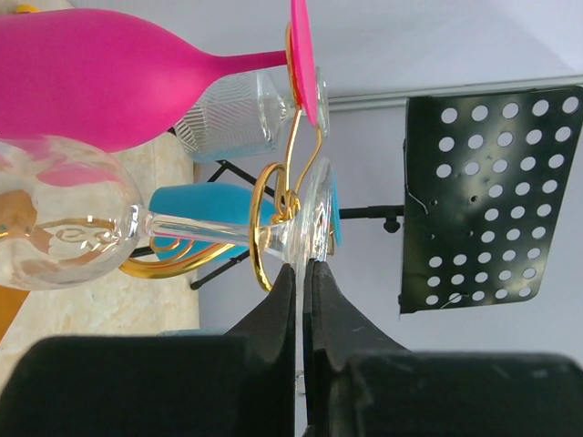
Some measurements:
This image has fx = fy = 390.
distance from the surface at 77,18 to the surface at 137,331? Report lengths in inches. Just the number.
21.8

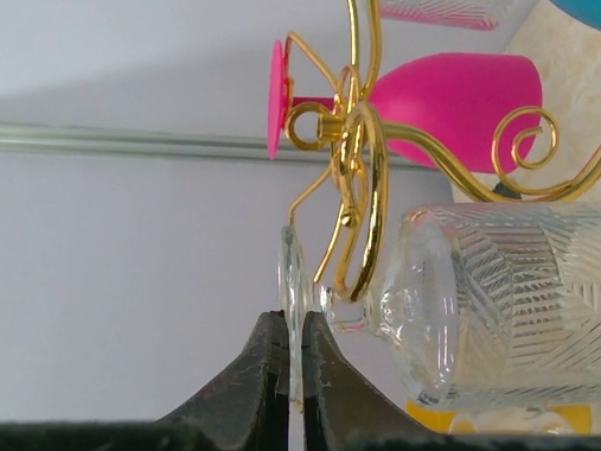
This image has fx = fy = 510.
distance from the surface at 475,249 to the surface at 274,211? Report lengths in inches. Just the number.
26.9

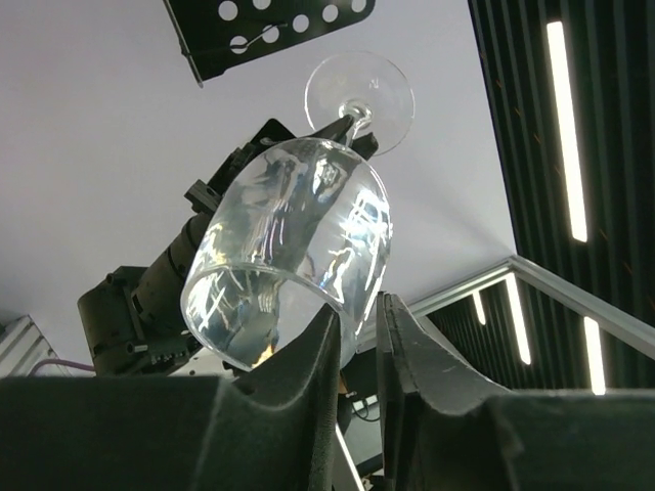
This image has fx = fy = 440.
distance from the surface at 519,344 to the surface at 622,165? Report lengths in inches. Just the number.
82.9

